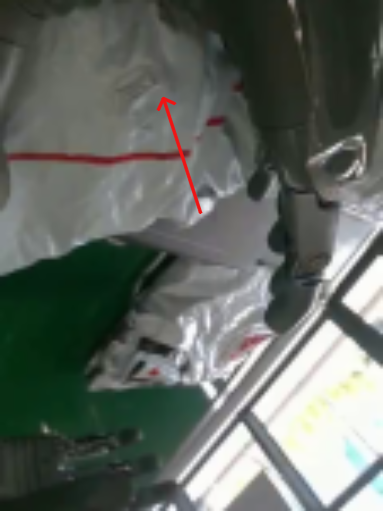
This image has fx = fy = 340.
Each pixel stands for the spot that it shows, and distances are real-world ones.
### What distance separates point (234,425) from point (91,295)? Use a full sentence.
As the crow flies, point (234,425) to point (91,295) is 2.94 m.

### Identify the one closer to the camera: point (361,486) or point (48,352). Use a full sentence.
Of point (361,486) and point (48,352), the shallower in depth is point (48,352).

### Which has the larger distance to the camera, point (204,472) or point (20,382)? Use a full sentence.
Comparing point (204,472) with point (20,382), the object at greater depth is point (204,472).

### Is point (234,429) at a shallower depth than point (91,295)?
no

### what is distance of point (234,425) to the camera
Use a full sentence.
By my estimate, point (234,425) is 2.97 m from the camera.

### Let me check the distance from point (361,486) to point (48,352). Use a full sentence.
distance from point (361,486) to point (48,352) is roughly 2.51 m

